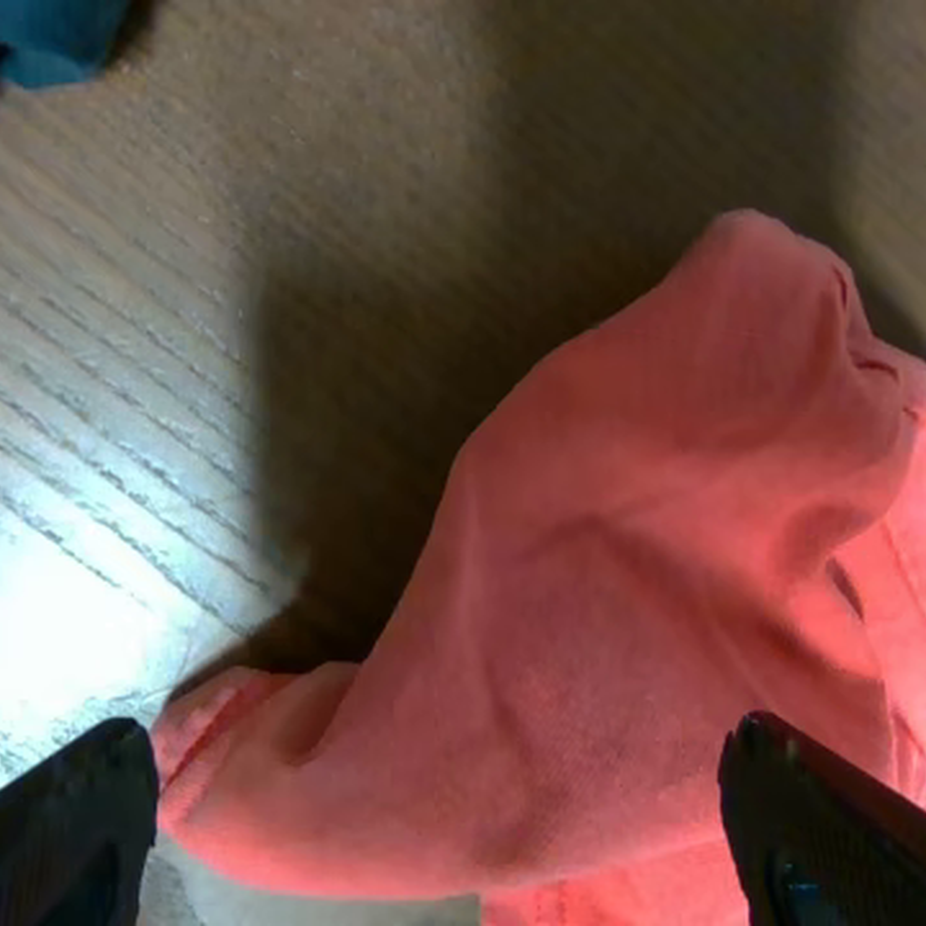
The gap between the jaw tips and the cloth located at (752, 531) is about 0.074 m.
